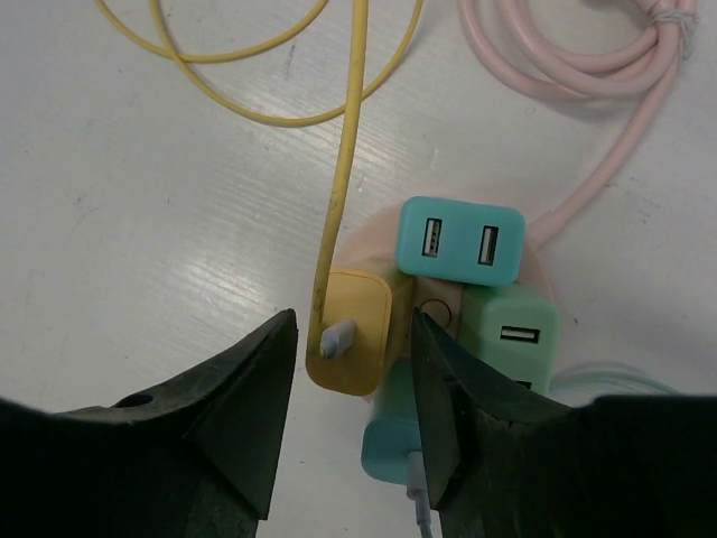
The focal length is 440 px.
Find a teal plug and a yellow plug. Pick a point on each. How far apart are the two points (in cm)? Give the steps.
Teal plug: pixel (509, 330), depth: about 14.2 cm
Yellow plug: pixel (370, 294), depth: about 14.2 cm
Gap in the image plane: about 4.6 cm
Depth gap = 14.2 - 14.2 = 0.0 cm
Distance = sqrt(gap in the image plane^2 + depth gap^2) = sqrt(4.6^2 + 0.0^2) = 4.6 cm
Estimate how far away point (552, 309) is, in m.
0.142
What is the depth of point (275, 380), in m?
0.117
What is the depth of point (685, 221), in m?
0.202
